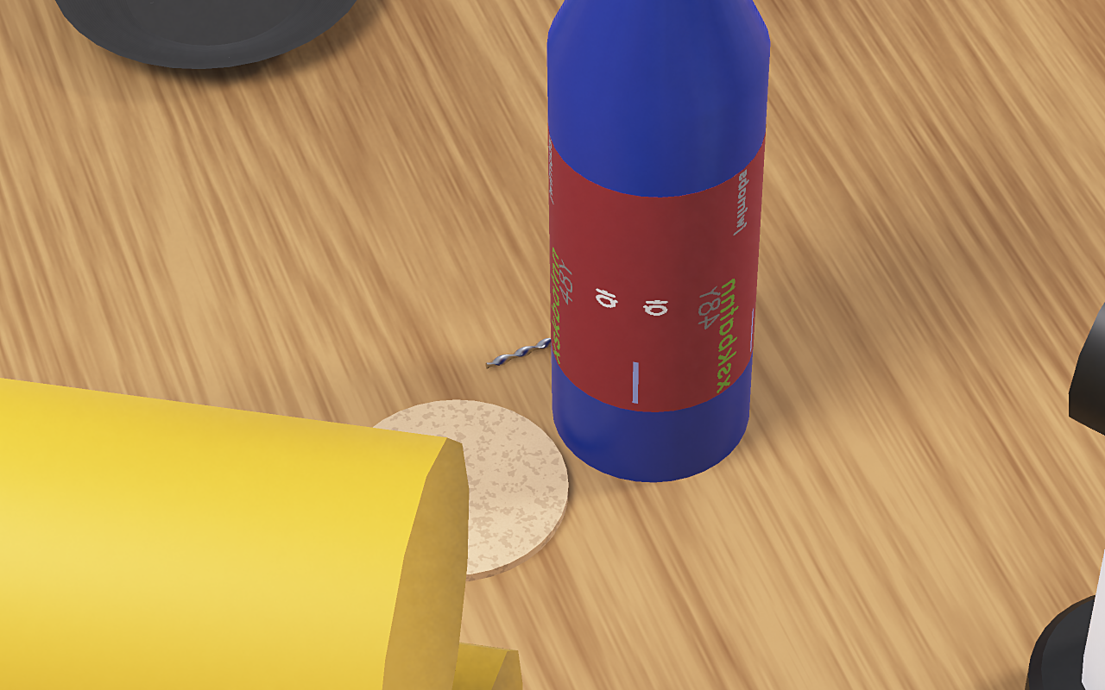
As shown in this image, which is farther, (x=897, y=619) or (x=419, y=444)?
(x=897, y=619)

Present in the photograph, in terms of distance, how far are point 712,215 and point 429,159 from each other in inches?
9.62

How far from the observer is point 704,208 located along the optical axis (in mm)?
1038

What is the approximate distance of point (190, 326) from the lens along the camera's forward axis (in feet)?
3.925

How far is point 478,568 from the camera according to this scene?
110.7 cm

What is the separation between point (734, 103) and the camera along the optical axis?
1010 millimetres

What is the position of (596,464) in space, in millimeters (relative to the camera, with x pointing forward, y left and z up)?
(1141, -17, -45)

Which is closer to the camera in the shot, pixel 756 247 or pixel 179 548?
pixel 179 548

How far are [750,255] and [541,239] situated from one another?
0.167 meters

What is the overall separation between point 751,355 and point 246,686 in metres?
0.478

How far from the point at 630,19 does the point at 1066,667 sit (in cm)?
26.8

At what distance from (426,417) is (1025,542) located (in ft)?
0.757

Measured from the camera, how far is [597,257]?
106.0cm

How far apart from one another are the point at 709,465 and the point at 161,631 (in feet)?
1.587

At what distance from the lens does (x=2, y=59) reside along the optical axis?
130.5 centimetres

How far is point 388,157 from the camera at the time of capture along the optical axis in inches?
49.65

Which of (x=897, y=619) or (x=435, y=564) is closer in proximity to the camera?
(x=435, y=564)

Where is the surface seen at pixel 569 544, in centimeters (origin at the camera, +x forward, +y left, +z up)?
(111.9, -0.6, -7.4)

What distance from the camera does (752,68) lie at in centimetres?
101.2

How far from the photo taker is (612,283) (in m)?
1.065

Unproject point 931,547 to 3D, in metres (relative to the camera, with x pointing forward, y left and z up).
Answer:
(1.117, -0.140, -0.075)
